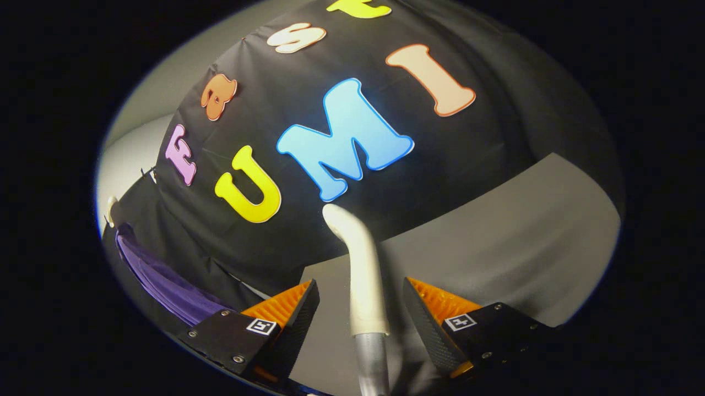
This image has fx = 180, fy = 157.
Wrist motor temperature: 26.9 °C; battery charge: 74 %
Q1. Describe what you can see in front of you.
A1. Colourful cut-out letters are fixed to a dark cloth backdrop, with a grey surface in front of it. A pale, curved-tipped object with a metallic lower part stands out between my two orange and black gripper fingers. Some purple fabric hangs or lies at the left, and the wide lens leaves the corners of the view black.

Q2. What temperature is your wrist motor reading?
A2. My wrist motor is reading 26.9 °C.

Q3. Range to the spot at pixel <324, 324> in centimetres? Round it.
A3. 19 centimeters.

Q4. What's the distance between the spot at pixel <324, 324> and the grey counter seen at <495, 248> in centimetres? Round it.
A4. 24 centimeters.

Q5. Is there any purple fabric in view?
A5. Yes, on the left.

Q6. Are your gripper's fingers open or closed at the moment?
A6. Open, with a gap between them.

